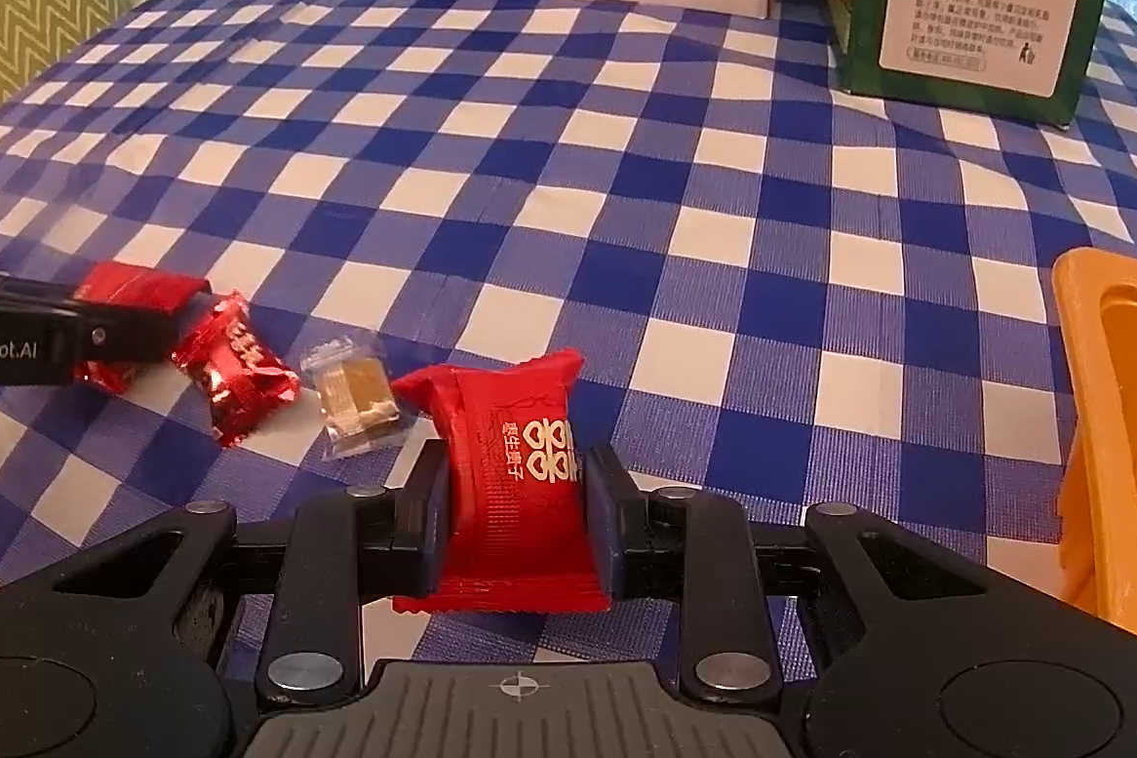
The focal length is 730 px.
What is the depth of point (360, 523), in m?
0.092
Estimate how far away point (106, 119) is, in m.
0.367
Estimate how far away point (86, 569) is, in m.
0.067
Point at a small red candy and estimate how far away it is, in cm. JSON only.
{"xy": [240, 375], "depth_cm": 20.7}
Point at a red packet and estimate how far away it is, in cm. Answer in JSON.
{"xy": [517, 550], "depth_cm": 12.8}
